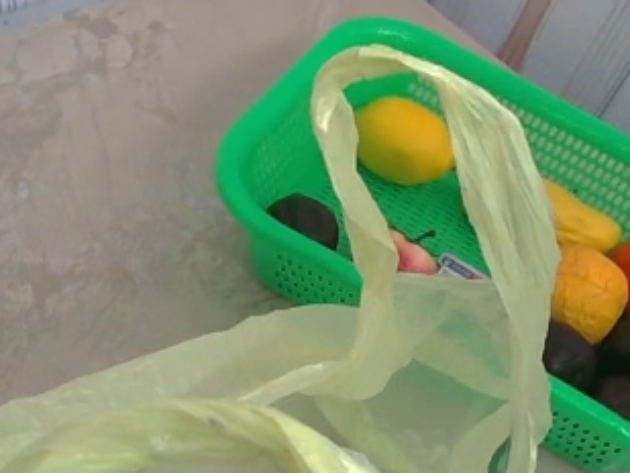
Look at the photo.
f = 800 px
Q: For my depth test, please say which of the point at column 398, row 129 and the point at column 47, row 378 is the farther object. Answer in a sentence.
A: The point at column 398, row 129 lies farther out.
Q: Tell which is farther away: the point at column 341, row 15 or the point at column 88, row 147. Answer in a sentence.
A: The point at column 341, row 15 is more distant.
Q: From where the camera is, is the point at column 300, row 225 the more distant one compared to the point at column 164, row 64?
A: No.
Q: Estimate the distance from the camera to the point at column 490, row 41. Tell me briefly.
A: 88.6 centimetres, roughly.
